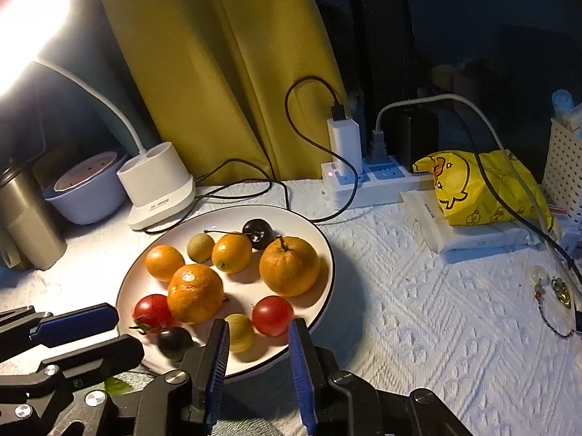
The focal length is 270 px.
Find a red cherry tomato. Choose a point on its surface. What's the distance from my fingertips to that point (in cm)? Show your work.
Where the fingertips would meet: at (260, 330), depth ≈ 12.9 cm
Red cherry tomato: at (273, 313), depth ≈ 16.7 cm
Forward = object depth − fingertip depth = 16.7 − 12.9 = 3.8 cm
Right of the fingertips ≈ 0.8 cm
Down from the fingertips ≈ 0.0 cm
Distance = √(forward² + right² + down²) = √(3.8² + 0.8² + 0.0²) = 3.9 cm
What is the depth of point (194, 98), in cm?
28.7
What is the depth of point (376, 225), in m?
0.244
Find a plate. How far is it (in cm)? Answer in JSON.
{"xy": [243, 287], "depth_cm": 21.7}
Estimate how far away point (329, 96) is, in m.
0.250
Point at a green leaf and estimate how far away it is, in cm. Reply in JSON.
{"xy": [116, 387], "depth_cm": 16.4}
